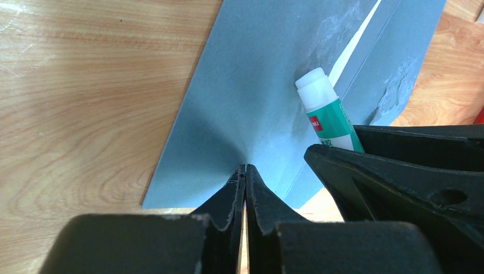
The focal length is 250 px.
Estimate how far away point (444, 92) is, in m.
0.265
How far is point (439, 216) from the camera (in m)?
0.073
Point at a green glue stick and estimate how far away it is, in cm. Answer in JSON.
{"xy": [321, 102], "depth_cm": 12.9}
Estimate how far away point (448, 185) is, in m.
0.077
